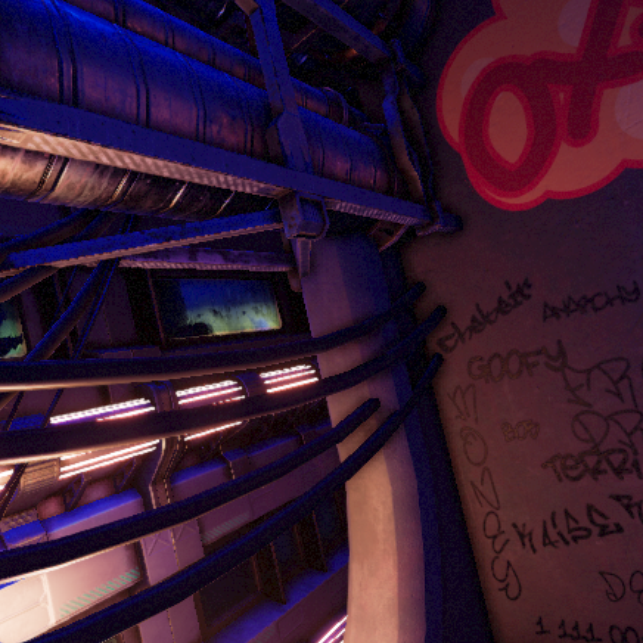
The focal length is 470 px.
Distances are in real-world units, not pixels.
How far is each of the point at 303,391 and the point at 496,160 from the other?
4339 millimetres

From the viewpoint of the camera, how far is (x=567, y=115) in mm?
5807

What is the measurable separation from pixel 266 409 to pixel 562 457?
437cm

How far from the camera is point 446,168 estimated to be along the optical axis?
685 centimetres

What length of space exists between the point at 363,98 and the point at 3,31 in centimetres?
577

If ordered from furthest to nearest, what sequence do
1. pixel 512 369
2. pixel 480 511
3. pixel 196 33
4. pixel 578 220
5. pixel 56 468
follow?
pixel 480 511 > pixel 512 369 > pixel 578 220 > pixel 56 468 > pixel 196 33

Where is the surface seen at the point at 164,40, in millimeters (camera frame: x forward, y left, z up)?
(4759, 1491, 2681)

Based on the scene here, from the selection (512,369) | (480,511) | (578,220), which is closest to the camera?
(578,220)

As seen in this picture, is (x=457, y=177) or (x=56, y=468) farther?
(x=457, y=177)

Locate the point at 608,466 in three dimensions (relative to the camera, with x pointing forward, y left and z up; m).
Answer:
(5.69, -3.63, -1.84)

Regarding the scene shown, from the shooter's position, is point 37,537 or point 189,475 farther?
point 189,475

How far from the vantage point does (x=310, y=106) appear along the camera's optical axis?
641 centimetres

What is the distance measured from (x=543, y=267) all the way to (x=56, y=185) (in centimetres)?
543

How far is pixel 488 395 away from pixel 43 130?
596cm

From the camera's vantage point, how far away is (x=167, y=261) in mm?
5206

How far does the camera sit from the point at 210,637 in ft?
24.1

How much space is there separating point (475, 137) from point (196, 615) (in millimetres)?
8176

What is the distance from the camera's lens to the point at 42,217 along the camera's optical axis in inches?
261

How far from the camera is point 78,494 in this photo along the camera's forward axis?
6074 mm

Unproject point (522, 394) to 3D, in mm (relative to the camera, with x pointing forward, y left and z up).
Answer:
(6321, -2786, -1017)

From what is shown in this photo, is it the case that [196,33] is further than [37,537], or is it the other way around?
[37,537]

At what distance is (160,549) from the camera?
6.48 m

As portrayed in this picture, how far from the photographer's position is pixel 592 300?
572 cm
